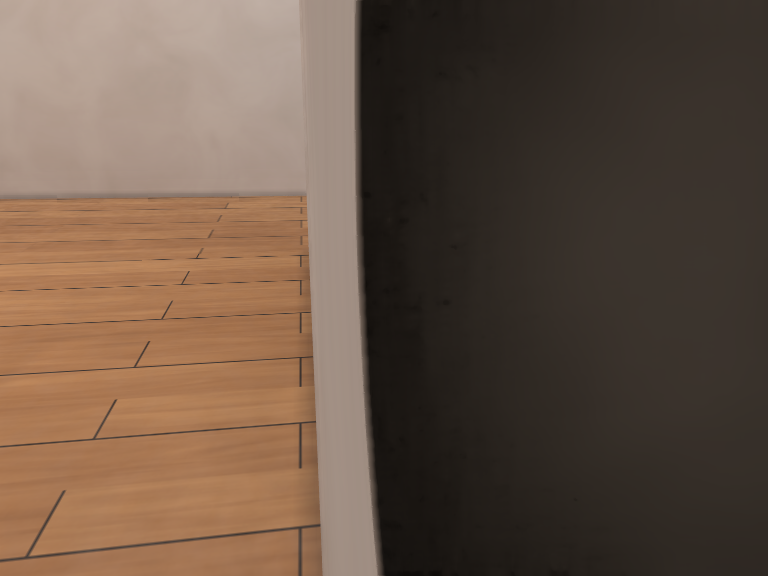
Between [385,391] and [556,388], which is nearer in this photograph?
[556,388]

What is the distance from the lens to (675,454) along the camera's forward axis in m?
0.072

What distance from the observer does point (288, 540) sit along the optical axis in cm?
70.5

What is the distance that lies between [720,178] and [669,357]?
2.6 cm

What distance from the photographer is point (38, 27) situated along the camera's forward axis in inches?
87.34

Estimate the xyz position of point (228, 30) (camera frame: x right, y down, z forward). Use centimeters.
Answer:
(-74.2, -122.8, 233.6)

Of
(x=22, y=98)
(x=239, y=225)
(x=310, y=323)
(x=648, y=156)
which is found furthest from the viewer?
(x=22, y=98)

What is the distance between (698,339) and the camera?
0.067 metres

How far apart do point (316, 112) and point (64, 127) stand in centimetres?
289.3

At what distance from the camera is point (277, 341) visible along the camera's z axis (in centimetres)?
122.7

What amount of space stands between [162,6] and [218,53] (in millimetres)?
297

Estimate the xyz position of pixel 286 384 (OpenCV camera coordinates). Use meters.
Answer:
(-0.211, 0.208, 1.058)

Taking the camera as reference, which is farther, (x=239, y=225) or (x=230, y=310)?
(x=239, y=225)

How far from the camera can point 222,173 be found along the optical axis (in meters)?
2.590

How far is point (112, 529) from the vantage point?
0.714m

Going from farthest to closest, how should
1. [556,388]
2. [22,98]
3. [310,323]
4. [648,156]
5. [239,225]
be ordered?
[22,98] > [239,225] > [310,323] > [556,388] > [648,156]

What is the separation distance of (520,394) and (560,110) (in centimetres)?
6.8

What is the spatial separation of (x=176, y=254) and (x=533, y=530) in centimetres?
185.8

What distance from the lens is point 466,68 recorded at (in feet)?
0.511

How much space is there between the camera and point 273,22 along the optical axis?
2.352 metres

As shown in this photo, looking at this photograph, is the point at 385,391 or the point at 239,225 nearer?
the point at 385,391

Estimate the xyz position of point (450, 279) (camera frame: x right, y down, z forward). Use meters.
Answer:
(0.025, -0.003, 0.183)

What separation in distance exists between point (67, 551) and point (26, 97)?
2.421 meters
